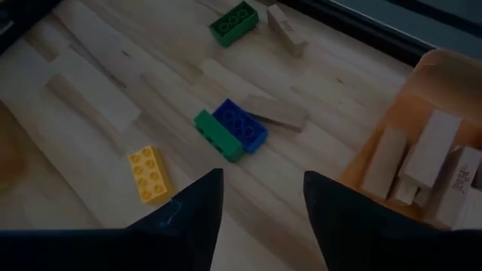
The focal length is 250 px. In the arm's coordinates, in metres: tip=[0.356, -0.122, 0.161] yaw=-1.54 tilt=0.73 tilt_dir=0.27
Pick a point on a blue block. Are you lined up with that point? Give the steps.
Blue block: pixel (242, 124)
Spot straight below the gripper: (285, 205)
Gap right in the image: about -0.044 m
Gap up in the image: about 0.088 m
Image right, in the arm's axes = (cos(yaw), sin(yaw)) = (cos(-1.54), sin(-1.54)) = (0.031, -1.000)
Image up, in the arm's axes = (-sin(yaw), cos(yaw)) = (1.000, 0.031)
Move = gap right * image right + gap up * image up = -0.044 * (0.031, -1.000) + 0.088 * (1.000, 0.031) = (0.087, 0.047) m
Target = tip + move = (0.356, -0.122) + (0.087, 0.047) = (0.443, -0.075) m
Length of the move = sqrt(0.087^2 + 0.047^2) = 0.099 m
Lined up (within 0.02 m)? 0.099 >= 0.02, so no
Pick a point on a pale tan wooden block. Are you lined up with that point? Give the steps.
Pale tan wooden block: pixel (279, 22)
Spot straight below the gripper: (285, 205)
Gap right in the image: about 0.004 m
Gap up in the image: about 0.229 m
Image right, in the arm's axes = (cos(yaw), sin(yaw)) = (cos(-1.54), sin(-1.54)) = (0.031, -1.000)
Image up, in the arm's axes = (-sin(yaw), cos(yaw)) = (1.000, 0.031)
Move = gap right * image right + gap up * image up = 0.004 * (0.031, -1.000) + 0.229 * (1.000, 0.031) = (0.229, 0.003) m
Target = tip + move = (0.356, -0.122) + (0.229, 0.003) = (0.585, -0.119) m
Length of the move = sqrt(0.229^2 + 0.003^2) = 0.229 m
Lined up (within 0.02 m)? 0.229 >= 0.02, so no
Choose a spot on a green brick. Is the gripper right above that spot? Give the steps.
Green brick: pixel (213, 131)
Spot straight below the gripper: (285, 205)
Gap right in the image: about -0.075 m
Gap up in the image: about 0.078 m
Image right, in the arm's axes = (cos(yaw), sin(yaw)) = (cos(-1.54), sin(-1.54)) = (0.031, -1.000)
Image up, in the arm's axes = (-sin(yaw), cos(yaw)) = (1.000, 0.031)
Move = gap right * image right + gap up * image up = -0.075 * (0.031, -1.000) + 0.078 * (1.000, 0.031) = (0.076, 0.077) m
Target = tip + move = (0.356, -0.122) + (0.076, 0.077) = (0.432, -0.045) m
Length of the move = sqrt(0.076^2 + 0.077^2) = 0.108 m
Lined up (within 0.02 m)? 0.108 >= 0.02, so no
